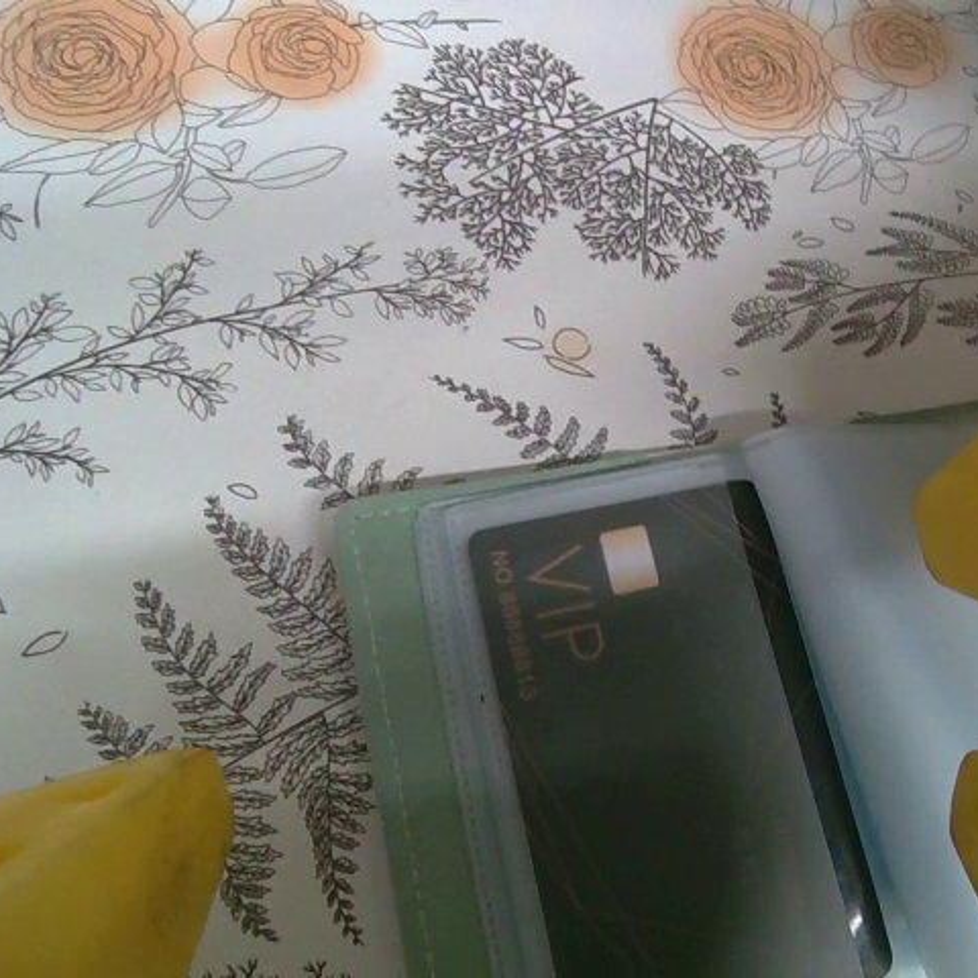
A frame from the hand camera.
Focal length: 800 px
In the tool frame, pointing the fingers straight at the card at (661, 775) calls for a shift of 0.01 m to the right and 0.03 m down.
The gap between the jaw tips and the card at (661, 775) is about 0.04 m.
